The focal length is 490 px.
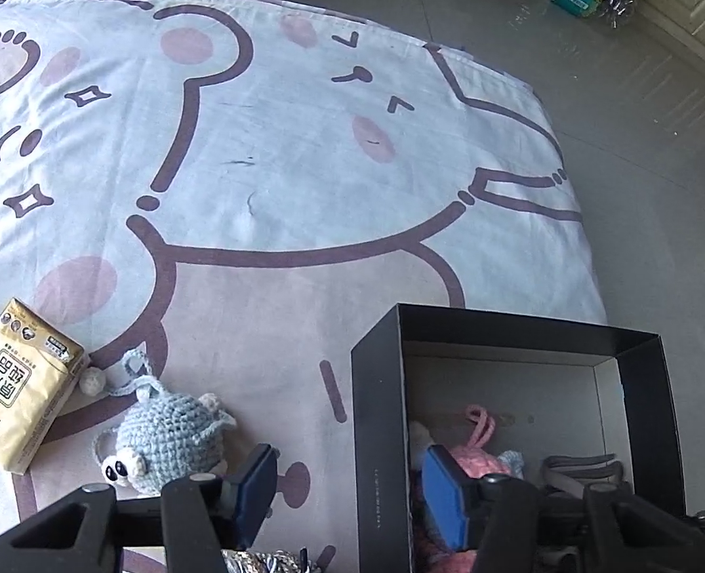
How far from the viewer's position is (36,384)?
195 millimetres

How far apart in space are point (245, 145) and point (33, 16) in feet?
0.87

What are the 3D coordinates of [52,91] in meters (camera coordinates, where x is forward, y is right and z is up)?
(0.301, -0.225, 0.156)

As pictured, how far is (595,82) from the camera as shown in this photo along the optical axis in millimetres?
956

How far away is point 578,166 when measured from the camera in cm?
77.6

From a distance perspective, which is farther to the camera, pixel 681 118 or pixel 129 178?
pixel 681 118

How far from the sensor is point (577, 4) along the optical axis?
1039 mm

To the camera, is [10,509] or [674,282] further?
[674,282]

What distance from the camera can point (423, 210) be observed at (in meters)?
0.35

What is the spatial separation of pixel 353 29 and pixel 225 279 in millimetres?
282

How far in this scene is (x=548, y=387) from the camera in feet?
1.03

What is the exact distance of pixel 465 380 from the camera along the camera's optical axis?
0.974ft

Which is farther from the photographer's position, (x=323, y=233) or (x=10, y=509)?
(x=323, y=233)

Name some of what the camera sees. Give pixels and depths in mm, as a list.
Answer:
- grey tiled floor (679, 127): 1060 mm
- grey-blue crochet toy (174, 442): 187 mm
- yellow tissue pack (14, 383): 191 mm
- black open box (378, 455): 227 mm

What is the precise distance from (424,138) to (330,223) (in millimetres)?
128

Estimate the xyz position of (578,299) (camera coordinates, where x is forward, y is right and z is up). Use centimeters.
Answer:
(36.5, 18.2, -0.7)

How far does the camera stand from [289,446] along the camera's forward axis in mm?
247

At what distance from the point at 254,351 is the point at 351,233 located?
0.10 metres
